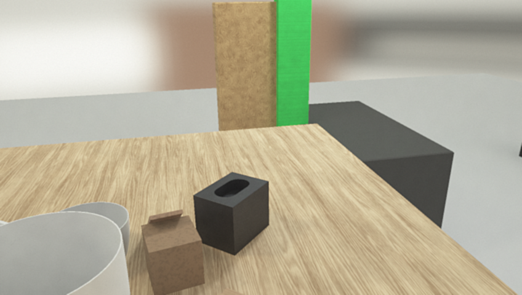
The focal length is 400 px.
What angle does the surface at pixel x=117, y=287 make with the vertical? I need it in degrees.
0

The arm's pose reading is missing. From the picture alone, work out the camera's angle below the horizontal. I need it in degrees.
21

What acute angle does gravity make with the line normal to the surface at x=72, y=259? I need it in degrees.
89

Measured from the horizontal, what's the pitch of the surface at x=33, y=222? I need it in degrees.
90

